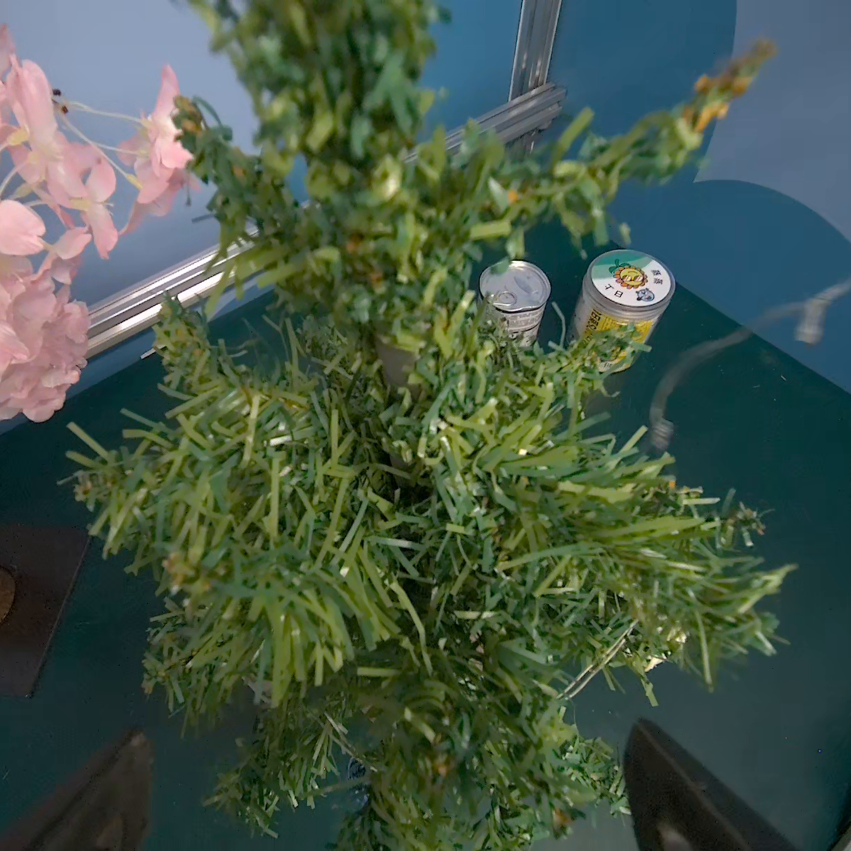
[request] How far ahead of the fingertips is the tree at (411, 554), measured along the gripper's pointing direction in mm? Digits only.
[reply] 33
[request] The gripper needs to line up with the tree at (411, 554); what side-to-side move does that take in mm?
[reply] 6 to the right
[request] Given the wrist camera frame, should the end effector be moved up or down to point directly at the tree at (411, 554)?
[reply] up
